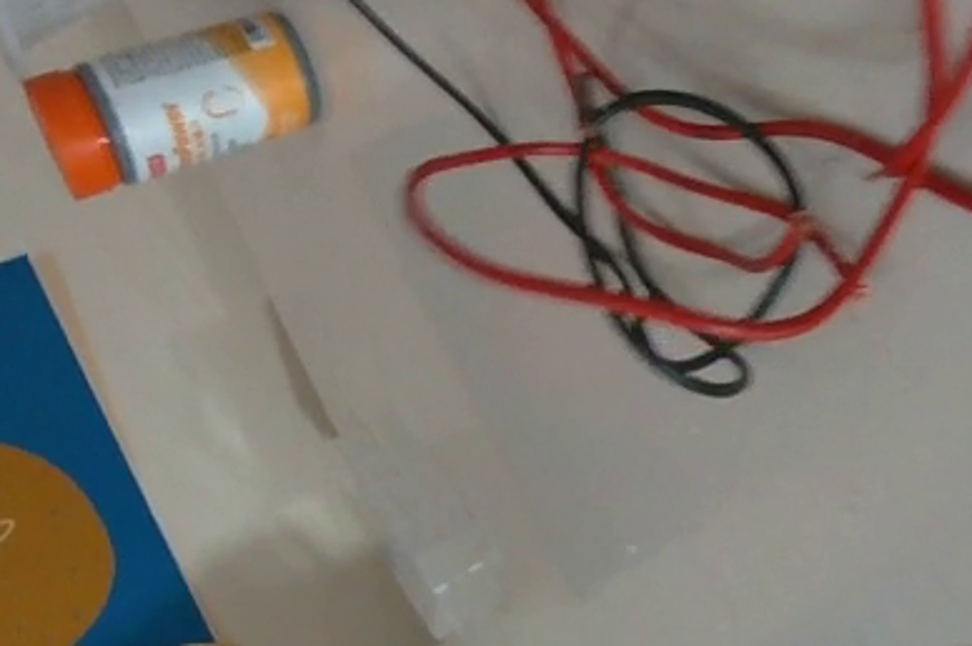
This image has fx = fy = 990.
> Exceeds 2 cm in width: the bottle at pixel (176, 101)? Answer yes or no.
yes
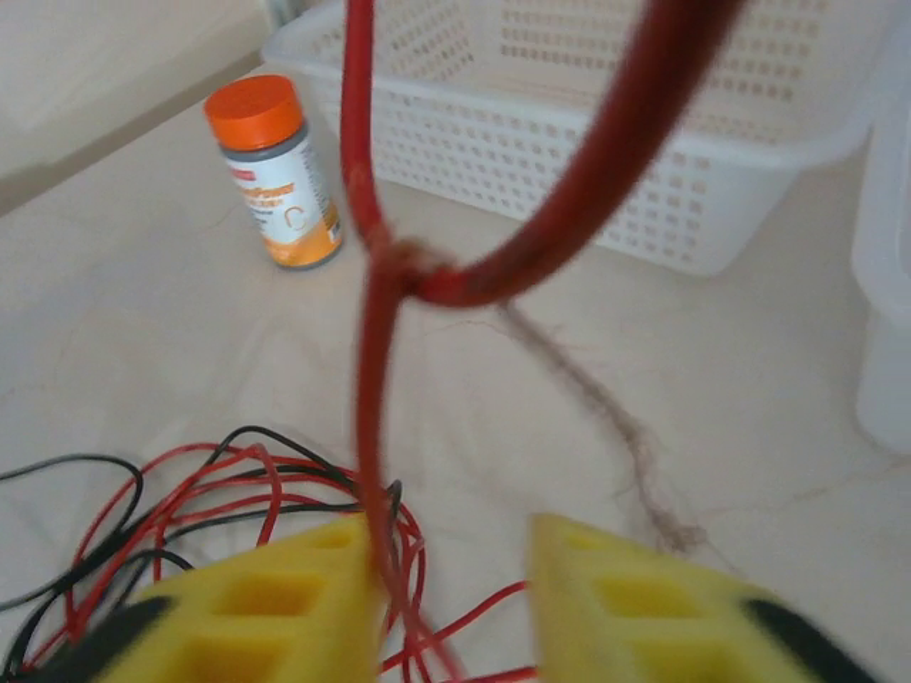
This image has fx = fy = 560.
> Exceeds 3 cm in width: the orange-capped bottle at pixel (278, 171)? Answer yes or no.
yes
